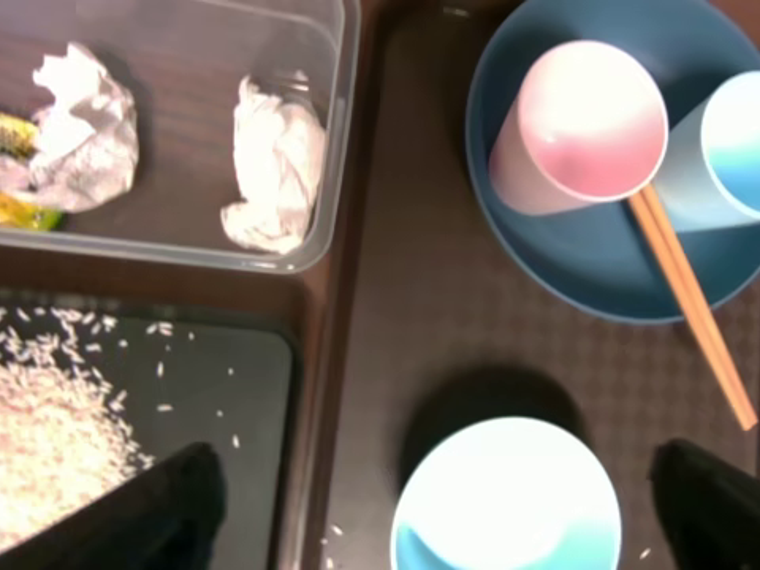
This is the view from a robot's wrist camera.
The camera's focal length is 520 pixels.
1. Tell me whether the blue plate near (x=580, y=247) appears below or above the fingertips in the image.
above
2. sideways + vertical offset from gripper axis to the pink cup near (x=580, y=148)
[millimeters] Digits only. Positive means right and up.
[83, 14]
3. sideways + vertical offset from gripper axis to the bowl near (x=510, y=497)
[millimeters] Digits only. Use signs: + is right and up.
[45, -173]
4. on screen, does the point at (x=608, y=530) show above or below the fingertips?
below
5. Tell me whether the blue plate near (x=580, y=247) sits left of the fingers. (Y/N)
N
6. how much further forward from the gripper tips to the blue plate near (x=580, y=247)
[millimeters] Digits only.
232
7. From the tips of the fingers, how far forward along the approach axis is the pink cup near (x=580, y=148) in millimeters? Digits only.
227
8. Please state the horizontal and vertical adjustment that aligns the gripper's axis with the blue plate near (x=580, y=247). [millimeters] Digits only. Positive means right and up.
[92, -49]
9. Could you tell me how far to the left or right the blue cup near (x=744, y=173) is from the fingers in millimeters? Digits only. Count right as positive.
182
